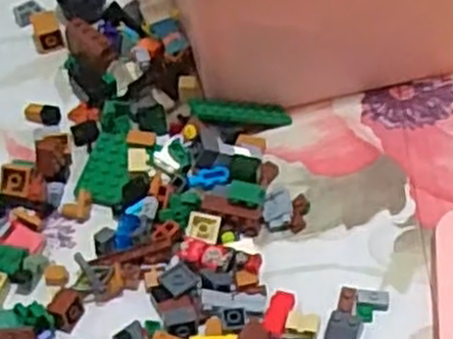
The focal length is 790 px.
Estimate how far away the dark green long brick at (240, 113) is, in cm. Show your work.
Edges: (189, 110), (291, 118)
Physical size: about 6.0 cm
Size in pixels = sqrt((291 - 189)^2 + (118 - 110)^2) = 102 px
Distance from the camera = focal length * physical size / size in pixels = 790 * 6.0 / 102 = 46.5 cm
